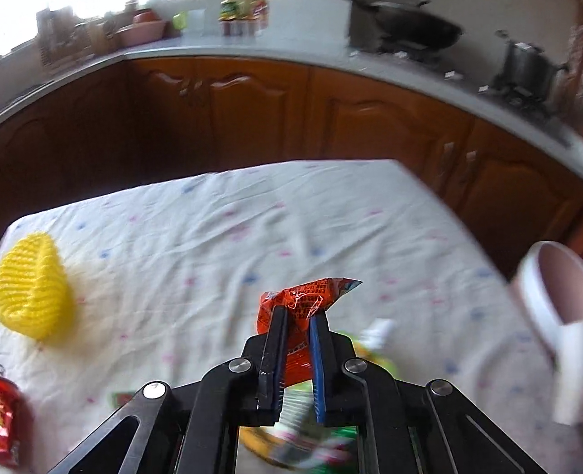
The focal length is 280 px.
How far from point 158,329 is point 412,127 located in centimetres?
72.6

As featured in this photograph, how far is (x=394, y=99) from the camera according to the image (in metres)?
0.631

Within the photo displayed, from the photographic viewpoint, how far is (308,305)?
0.382 feet

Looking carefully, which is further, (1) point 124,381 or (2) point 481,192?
(2) point 481,192

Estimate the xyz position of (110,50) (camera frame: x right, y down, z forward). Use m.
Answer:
(-1.010, -1.038, 1.045)

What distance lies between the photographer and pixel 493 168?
602 millimetres

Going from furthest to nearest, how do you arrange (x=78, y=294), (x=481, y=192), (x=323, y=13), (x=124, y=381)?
(x=323, y=13) → (x=481, y=192) → (x=78, y=294) → (x=124, y=381)

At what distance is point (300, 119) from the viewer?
79.8 centimetres

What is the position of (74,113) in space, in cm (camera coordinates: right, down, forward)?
(-90.7, -51.8, 81.7)

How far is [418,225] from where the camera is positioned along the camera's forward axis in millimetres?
320

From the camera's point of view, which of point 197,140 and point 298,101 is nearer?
point 298,101

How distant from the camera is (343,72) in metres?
0.643

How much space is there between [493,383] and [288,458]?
0.198 meters

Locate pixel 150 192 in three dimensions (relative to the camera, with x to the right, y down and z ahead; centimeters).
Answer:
(-19.2, -6.1, 34.2)

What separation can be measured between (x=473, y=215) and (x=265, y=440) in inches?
33.04

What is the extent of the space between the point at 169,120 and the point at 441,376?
47.87 inches

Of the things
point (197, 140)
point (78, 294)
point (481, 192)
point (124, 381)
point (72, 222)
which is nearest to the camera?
point (124, 381)

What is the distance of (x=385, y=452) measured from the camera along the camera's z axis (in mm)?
42

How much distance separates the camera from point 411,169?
0.736 meters

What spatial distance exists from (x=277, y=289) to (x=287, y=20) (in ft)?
3.515

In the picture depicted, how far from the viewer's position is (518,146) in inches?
20.54

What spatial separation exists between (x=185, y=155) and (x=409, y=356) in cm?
116.5
